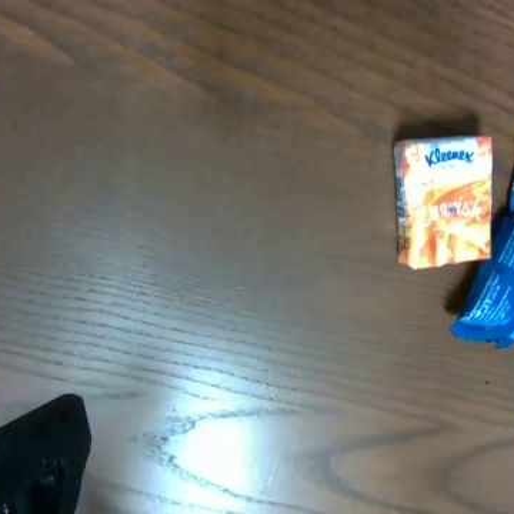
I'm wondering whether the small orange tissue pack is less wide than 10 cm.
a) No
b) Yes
b
